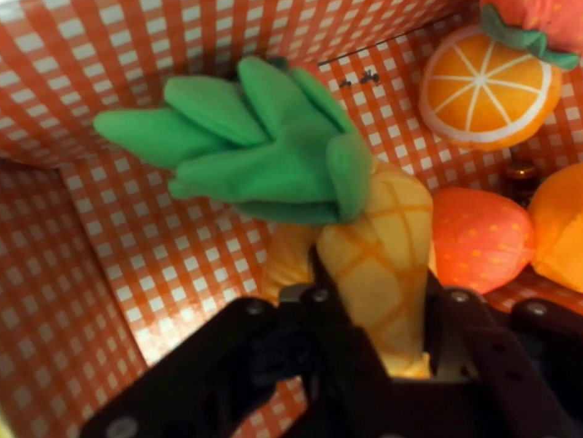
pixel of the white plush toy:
Not in this picture
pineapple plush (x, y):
390,252
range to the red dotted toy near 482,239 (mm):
190
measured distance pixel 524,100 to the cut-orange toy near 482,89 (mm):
17
